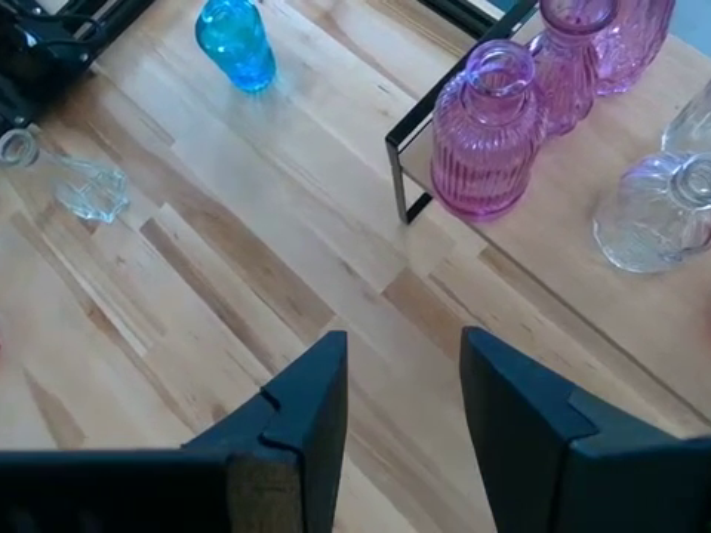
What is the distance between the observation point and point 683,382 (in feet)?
0.94

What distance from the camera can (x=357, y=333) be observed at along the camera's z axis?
1.545 ft

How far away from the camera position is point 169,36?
1.940 feet

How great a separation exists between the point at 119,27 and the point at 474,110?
0.56m

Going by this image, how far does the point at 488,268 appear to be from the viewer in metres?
0.47

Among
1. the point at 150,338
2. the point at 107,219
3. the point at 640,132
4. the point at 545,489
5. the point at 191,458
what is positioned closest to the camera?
the point at 191,458

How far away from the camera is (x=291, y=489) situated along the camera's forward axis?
5.3 centimetres

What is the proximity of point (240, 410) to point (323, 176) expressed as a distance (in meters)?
0.46

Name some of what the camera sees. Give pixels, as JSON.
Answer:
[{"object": "squat clear vase", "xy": [670, 215]}]

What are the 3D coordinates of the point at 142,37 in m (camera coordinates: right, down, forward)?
(-0.265, -0.286, 0.597)

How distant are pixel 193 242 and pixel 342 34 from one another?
291 millimetres

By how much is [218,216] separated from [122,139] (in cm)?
16.5

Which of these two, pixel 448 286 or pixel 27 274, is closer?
pixel 448 286

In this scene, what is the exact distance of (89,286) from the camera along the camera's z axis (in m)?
0.53

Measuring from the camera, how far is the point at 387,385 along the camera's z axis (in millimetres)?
456

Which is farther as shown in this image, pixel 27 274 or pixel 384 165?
pixel 27 274

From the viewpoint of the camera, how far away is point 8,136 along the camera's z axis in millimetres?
431

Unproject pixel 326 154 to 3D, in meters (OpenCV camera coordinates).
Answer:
(-0.031, -0.121, 0.520)
